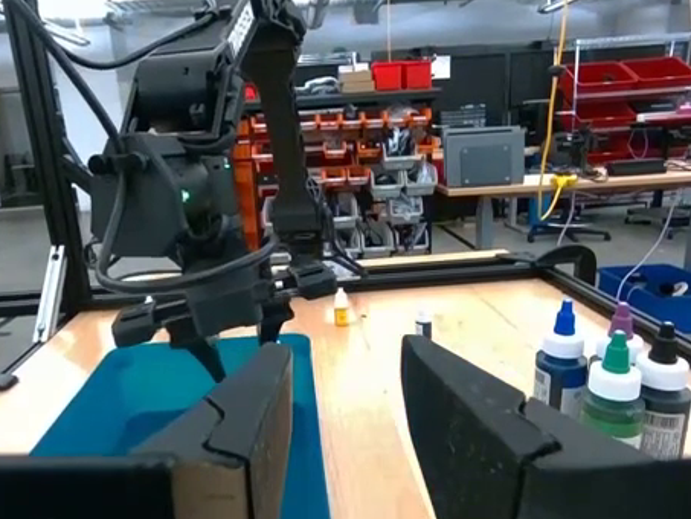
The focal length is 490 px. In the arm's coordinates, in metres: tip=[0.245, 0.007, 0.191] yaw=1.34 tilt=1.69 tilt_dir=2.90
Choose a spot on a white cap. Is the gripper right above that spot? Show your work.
White cap: at (665, 376)
Where the gripper would land: below the picture
Gap right in the picture ≈ 0.209 m
Gap up in the picture ≈ 0.176 m
Picture right, in the arm's axes = (cos(yaw), sin(yaw)) = (cos(1.34), sin(1.34)) = (0.229, 0.973)
Picture up, in the arm's axes = (-sin(yaw), cos(yaw)) = (-0.973, 0.229)
Move = gap right × picture right + gap up × picture up = 0.209 × (0.229, 0.973) + 0.176 × (-0.973, 0.229) = (-0.123, 0.244) m
Goal = tip + move = (0.245, 0.007) + (-0.123, 0.244) = (0.122, 0.251) m
Length of the move = √((-0.123)² + 0.244²) = 0.273 m
Lined up (within 0.02 m)? 0.273 ≥ 0.02, so no
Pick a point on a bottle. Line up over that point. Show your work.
Bottle: at (610, 402)
Where the gripper would land: below the picture
Gap right in the picture ≈ 0.167 m
Gap up in the picture ≈ 0.163 m
Picture right, in the arm's axes = (cos(yaw), sin(yaw)) = (cos(1.34), sin(1.34)) = (0.229, 0.973)
Picture up, in the arm's axes = (-sin(yaw), cos(yaw)) = (-0.973, 0.229)
Move = gap right × picture right + gap up × picture up = 0.167 × (0.229, 0.973) + 0.163 × (-0.973, 0.229) = (-0.120, 0.200) m
Goal = tip + move = (0.245, 0.007) + (-0.120, 0.200) = (0.125, 0.207) m
Length of the move = √((-0.120)² + 0.200²) = 0.233 m
Lined up before moving (within 0.02 m)? 0.233 ≥ 0.02, so no
